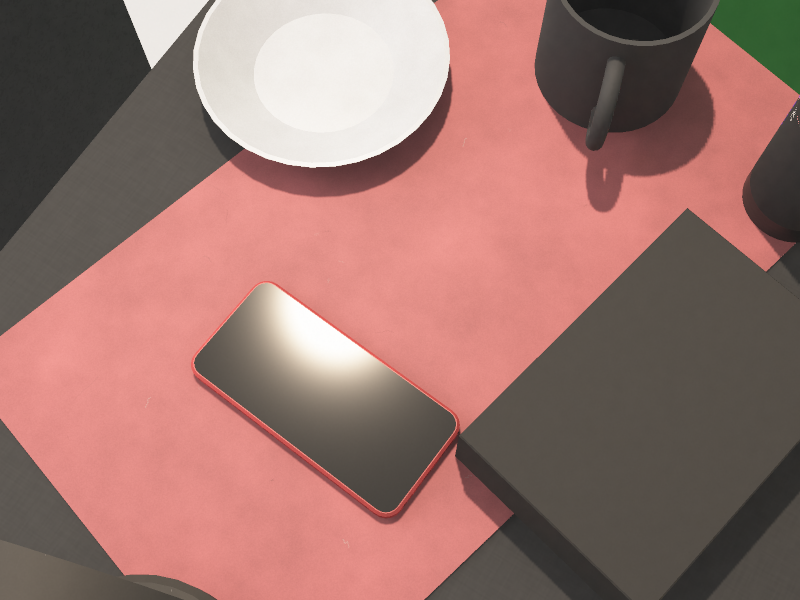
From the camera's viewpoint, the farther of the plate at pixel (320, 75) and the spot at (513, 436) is the plate at pixel (320, 75).
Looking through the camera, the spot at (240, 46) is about 62.4 centimetres away.
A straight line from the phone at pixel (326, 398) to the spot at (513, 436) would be 10.7 centimetres long.
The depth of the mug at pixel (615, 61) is 53.8 centimetres.
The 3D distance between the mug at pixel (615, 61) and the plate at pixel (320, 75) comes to 18.4 centimetres.
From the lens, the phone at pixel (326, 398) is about 54.2 centimetres away.
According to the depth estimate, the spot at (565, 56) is 56.7 centimetres from the camera.
